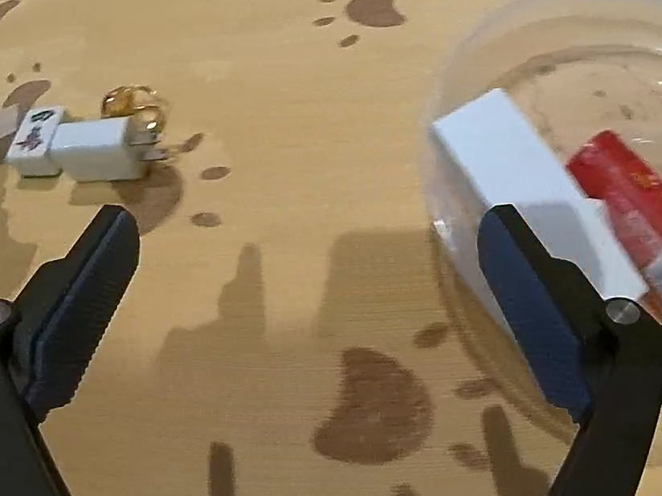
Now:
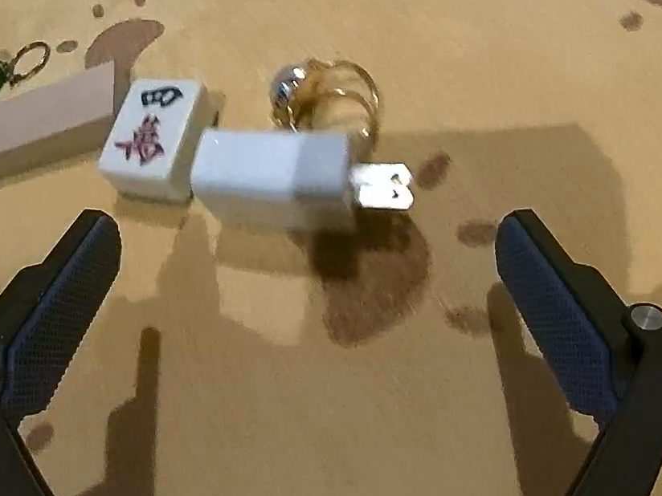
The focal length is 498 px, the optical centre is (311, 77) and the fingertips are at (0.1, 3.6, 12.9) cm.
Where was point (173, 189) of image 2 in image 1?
[49, 164]
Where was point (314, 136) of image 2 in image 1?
[114, 119]
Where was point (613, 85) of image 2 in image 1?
[321, 83]
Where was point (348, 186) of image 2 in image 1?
[132, 145]
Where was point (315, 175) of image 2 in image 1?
[109, 137]
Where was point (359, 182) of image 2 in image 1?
[140, 144]
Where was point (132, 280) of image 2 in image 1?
[24, 226]
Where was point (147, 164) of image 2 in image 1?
[32, 150]
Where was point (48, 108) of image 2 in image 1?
out of view
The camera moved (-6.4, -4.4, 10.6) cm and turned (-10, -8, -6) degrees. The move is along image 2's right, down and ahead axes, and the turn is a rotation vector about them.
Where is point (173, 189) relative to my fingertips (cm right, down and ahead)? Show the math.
In image 1: (49, 164)
Lens distortion: large, but it has little effect on this depth
Without the rotation = (49, 164) rotated by (10, 8, 6) degrees = (132, 51)
Parallax in y = 51 − 189 = -138 px
Pixels from centre = 51 − 77 = -26 px
Depth = (focal length × move down − pixels from centre × move ahead) ÷ parallax = (498 × (-4.4) − (-26) × 10.6) ÷ (-138) = (-2191.2 − (-275.6)) ÷ (-138) = -1915.6 ÷ (-138) = 13.9 cm
Right of the camera ≈ -4.0 cm
Down from the camera ≈ 3.2 cm
From the fingertips = (right, down, depth) − fingertips = (-4.0, 3.2, 13.9) − (0.1, 3.6, 12.9) = (-4.1, -0.4, 1.0) cm
Would closing now pinch that exact spot? maybe
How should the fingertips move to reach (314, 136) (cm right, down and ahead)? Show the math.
In image 1: (114, 119)
Lens distortion: too large to triangulate
Depth by eye ≈ 13.1 cm
Right of the camera = (x − centre x) × depth ÷ focal length = (314 − 311) × 13.1 ÷ 498 = 0.1 cm
Down from the camera = (y − centre y) × depth ÷ focal length = (136 − 77) × 13.1 ÷ 498 = 1.6 cm
From the fingertips = (right, down, depth) − fingertips = (0.1, 1.6, 13.1) − (0.1, 3.6, 12.9) = (0.0, -2.0, 0.2) cm
Would closing now pinch that exact spot? no
